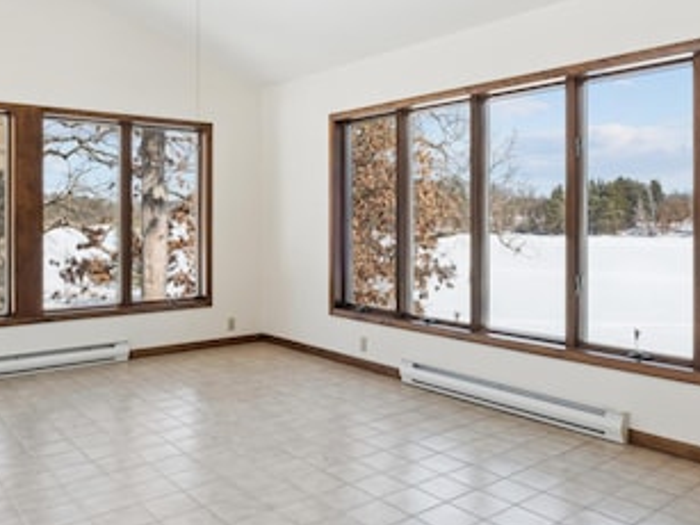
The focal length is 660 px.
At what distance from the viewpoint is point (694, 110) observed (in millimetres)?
3640

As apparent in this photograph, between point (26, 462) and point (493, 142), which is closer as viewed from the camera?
point (26, 462)

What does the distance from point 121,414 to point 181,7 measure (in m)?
3.44

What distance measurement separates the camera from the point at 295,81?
6.60 metres

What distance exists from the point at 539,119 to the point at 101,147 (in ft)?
13.1

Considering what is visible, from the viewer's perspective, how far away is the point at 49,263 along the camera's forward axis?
5.91 m

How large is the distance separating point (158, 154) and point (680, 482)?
5.22 meters

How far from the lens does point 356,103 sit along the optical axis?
5881mm

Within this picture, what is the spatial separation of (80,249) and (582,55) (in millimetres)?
4574

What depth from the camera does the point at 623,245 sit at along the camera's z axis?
4082 mm

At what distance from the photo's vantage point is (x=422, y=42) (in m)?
5.18

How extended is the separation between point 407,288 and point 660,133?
248 centimetres

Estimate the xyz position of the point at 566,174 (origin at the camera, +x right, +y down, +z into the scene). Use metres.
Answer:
(1.44, -0.59, 4.30)

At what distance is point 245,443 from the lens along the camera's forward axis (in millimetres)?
4028

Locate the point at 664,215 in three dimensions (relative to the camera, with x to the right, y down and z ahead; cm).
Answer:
(186, -28, 384)

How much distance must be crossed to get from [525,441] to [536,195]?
5.51 feet

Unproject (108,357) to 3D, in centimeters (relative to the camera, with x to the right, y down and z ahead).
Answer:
(-218, 84, 605)

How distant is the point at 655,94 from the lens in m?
3.90

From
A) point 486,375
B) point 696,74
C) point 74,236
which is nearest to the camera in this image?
point 696,74

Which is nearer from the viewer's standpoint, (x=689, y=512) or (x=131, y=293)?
(x=689, y=512)

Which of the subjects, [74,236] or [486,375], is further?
[74,236]

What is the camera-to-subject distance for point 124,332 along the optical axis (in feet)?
20.5

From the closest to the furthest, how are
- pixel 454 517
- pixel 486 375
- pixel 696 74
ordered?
pixel 454 517 < pixel 696 74 < pixel 486 375
